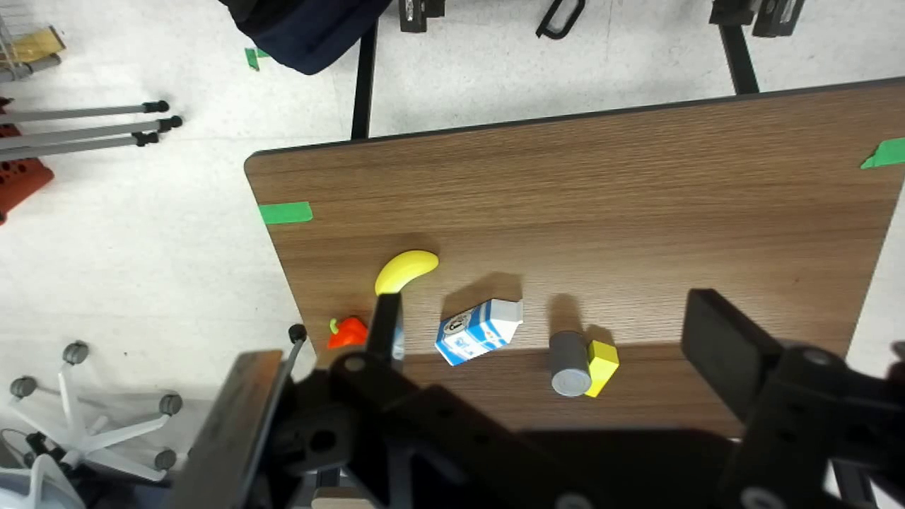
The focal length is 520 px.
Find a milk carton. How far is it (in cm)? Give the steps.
Location: (479, 331)
Endpoints: (437, 349), (522, 311)
Size in pixels = sqrt((522 - 437)^2 + (349 - 311)^2) = 93 px
Actual size: about 10.8 cm
Depth = focal length * actual size / size in pixels = 520 * 10.8 / 93 = 60.4 cm
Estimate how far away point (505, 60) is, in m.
1.178
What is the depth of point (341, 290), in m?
0.628
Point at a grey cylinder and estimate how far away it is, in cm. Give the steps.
Location: (570, 377)
Endpoints: (566, 330), (572, 397)
Size in pixels = sqrt((572 - 566)^2 + (397 - 330)^2) = 67 px
Actual size: about 7.8 cm
Depth = focal length * actual size / size in pixels = 520 * 7.8 / 67 = 60.5 cm
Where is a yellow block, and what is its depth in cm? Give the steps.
Location: (602, 352)
Endpoints: (601, 389), (604, 343)
Size in pixels = sqrt((604 - 601)^2 + (389 - 343)^2) = 46 px
Actual size: about 5.4 cm
Depth = focal length * actual size / size in pixels = 520 * 5.4 / 46 = 61.0 cm
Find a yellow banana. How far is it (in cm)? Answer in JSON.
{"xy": [413, 262], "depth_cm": 56.5}
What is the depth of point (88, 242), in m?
1.687
